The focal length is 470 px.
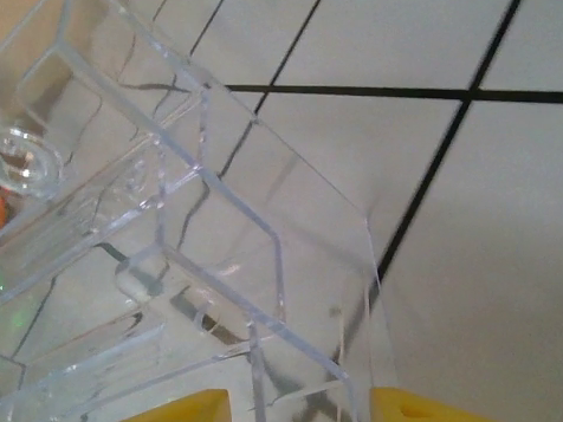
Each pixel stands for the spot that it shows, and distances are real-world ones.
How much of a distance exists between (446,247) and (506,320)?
25 millimetres

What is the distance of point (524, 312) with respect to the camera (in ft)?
0.329

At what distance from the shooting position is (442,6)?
164mm

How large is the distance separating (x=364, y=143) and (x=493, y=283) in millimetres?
67

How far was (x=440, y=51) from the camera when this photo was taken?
155 millimetres

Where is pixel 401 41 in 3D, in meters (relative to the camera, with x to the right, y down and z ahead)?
(0.043, -0.060, 0.170)

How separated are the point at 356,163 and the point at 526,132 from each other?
0.171 ft

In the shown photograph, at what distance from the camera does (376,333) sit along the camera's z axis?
0.121 metres

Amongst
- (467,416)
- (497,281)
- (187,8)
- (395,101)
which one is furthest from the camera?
(187,8)

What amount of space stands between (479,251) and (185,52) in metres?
0.239

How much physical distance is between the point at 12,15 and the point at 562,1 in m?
0.506

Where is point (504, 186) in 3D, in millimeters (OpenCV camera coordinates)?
(57, -6, 118)

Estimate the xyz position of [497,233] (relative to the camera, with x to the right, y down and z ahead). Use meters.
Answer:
(0.053, 0.006, 0.113)

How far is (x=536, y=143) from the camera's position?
0.118 meters

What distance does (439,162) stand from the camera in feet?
0.442

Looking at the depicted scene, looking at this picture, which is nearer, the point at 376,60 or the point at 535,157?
the point at 535,157

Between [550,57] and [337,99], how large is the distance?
7.2 centimetres

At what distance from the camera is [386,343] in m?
0.118

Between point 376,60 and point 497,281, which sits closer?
point 497,281

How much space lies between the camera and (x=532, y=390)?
92mm

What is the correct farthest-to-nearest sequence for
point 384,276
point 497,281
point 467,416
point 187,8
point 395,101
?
point 187,8
point 395,101
point 384,276
point 497,281
point 467,416

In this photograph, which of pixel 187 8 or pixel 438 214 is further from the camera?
pixel 187 8

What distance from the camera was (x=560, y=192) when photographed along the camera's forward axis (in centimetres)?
10.8
